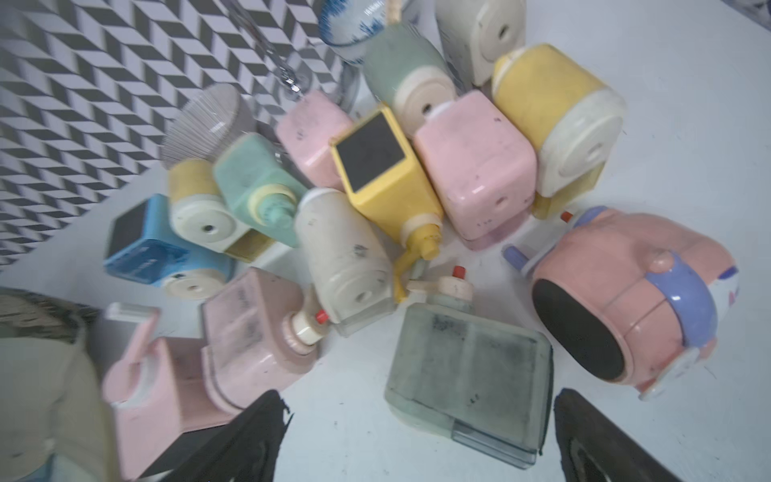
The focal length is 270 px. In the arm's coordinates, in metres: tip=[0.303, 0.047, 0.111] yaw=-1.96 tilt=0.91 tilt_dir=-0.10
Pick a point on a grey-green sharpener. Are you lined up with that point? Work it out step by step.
Grey-green sharpener: pixel (467, 376)
Going straight down, the gripper lands at: (435, 389)
Error right in the picture ≈ 0.017 m
Error up in the picture ≈ 0.007 m
Picture right, in the arm's axes = (cos(yaw), sin(yaw)) = (cos(-1.96), sin(-1.96)) = (-0.379, -0.925)
Picture up, in the arm's axes = (-sin(yaw), cos(yaw)) = (0.925, -0.379)
Move = error right × picture right + error up × picture up = 0.017 × (-0.379, -0.925) + 0.007 × (0.925, -0.379) = (0.000, -0.018) m
New position = tip + move = (0.303, 0.047) + (0.000, -0.018) = (0.303, 0.029) m
Length of the move = √(0.000² + (-0.018)²) = 0.018 m
Lined up (within 0.02 m)? 0.018 < 0.02, so yes
